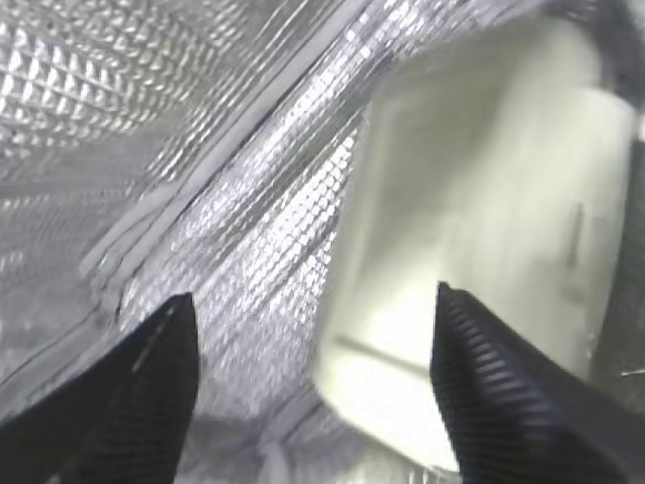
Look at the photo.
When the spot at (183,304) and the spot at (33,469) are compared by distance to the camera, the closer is the spot at (33,469).
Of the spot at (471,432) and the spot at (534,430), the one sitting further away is the spot at (471,432).
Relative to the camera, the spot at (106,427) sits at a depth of 2.9 inches.
